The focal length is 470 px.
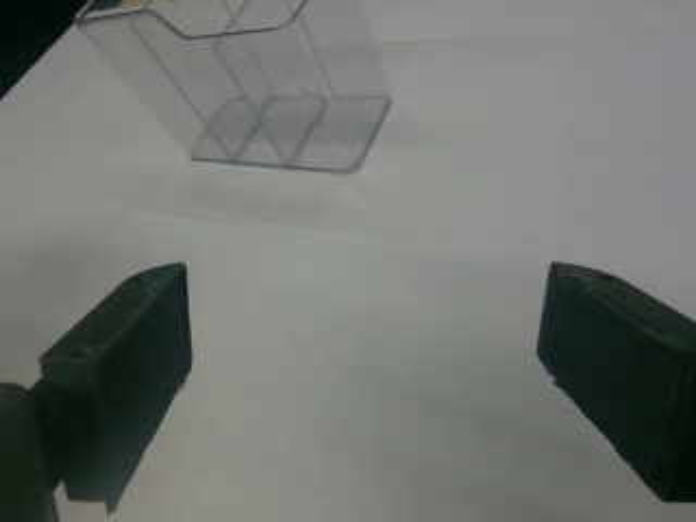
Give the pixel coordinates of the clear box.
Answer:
[264, 88]

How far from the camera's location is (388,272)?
207mm

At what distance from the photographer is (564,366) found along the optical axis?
92 millimetres

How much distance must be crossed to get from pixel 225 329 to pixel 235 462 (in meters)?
0.061

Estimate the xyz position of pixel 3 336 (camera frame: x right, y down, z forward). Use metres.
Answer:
(-0.206, 0.045, 0.269)

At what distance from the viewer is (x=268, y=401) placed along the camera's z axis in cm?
19.2

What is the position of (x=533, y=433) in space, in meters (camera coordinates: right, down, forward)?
(0.060, 0.056, 0.156)

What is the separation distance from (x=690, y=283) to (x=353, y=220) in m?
0.133

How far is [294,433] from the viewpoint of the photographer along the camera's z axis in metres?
0.180

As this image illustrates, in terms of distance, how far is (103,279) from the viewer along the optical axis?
26.7 cm

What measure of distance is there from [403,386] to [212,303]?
10.5cm

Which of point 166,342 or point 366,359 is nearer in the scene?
point 166,342

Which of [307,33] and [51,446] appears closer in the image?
[51,446]

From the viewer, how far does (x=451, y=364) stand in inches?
6.95

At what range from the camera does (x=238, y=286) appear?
9.07 inches

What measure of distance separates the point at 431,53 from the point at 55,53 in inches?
17.52

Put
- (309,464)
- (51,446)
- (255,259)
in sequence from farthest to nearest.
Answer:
(255,259)
(309,464)
(51,446)

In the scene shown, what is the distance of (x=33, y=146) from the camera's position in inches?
15.45
